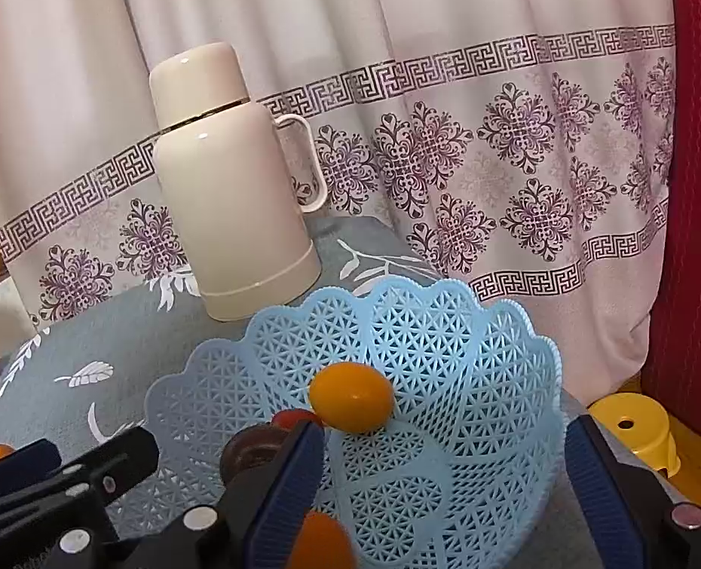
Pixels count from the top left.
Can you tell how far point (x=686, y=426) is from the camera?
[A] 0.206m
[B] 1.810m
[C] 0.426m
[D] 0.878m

[D]

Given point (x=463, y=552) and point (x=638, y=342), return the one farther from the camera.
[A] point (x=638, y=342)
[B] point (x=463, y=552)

[A]

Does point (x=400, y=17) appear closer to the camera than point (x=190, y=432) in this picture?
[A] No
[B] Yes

[A]

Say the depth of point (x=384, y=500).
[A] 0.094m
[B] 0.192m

[B]

